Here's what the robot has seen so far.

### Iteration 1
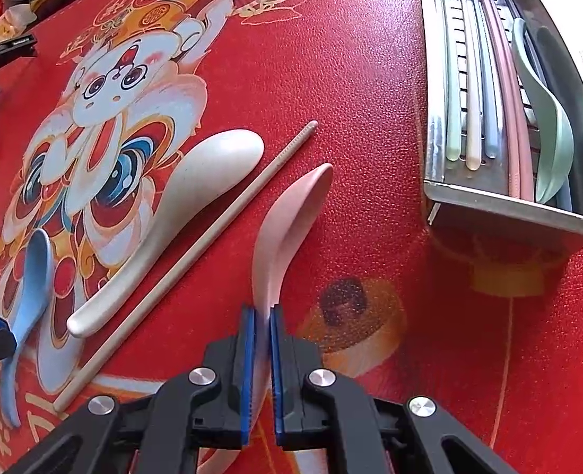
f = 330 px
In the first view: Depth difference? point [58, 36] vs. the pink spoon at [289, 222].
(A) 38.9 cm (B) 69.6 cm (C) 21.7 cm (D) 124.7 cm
C

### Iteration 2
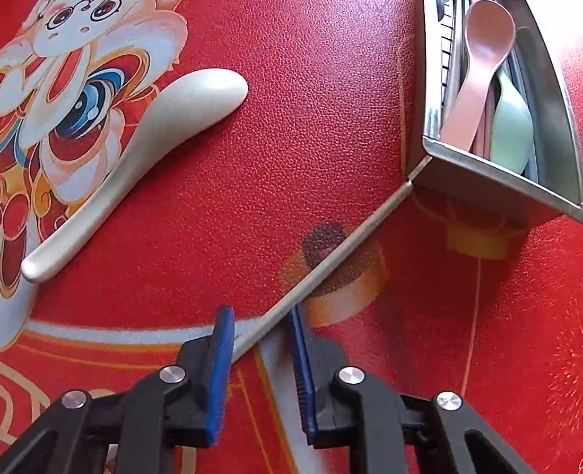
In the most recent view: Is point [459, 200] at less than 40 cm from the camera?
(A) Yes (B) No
A
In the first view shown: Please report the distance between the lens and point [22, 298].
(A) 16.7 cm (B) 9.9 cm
A
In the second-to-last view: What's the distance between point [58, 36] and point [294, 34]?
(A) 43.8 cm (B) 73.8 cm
A
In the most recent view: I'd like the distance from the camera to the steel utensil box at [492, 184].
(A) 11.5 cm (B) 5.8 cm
A
